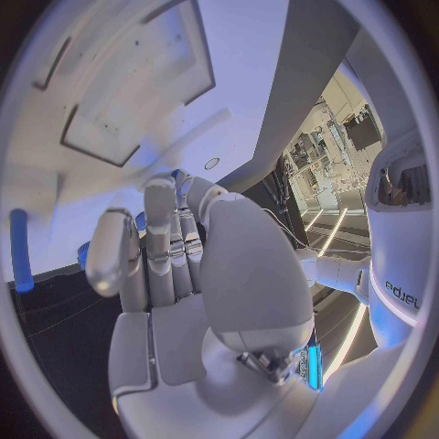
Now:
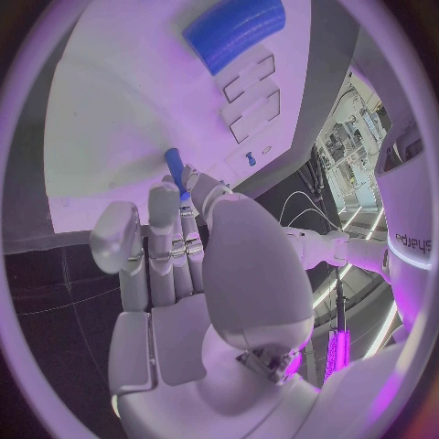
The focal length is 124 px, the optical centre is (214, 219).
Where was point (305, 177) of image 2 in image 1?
[269, 188]
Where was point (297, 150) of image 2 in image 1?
[261, 161]
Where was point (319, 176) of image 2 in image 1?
[285, 186]
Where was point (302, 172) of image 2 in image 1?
[266, 182]
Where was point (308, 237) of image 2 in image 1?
hidden
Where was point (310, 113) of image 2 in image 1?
[284, 111]
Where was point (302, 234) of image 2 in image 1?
hidden
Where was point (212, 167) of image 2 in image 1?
[116, 201]
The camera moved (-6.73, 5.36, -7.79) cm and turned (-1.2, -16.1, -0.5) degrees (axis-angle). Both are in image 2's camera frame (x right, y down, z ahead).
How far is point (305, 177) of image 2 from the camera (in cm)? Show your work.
Match in image 1: (269, 188)
Lens distortion: too large to triangulate
Depth by eye ≈ 62.4 cm
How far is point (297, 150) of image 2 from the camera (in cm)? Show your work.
Match in image 1: (261, 161)
Lens distortion: too large to triangulate
Depth by eye ≈ 33.8 cm
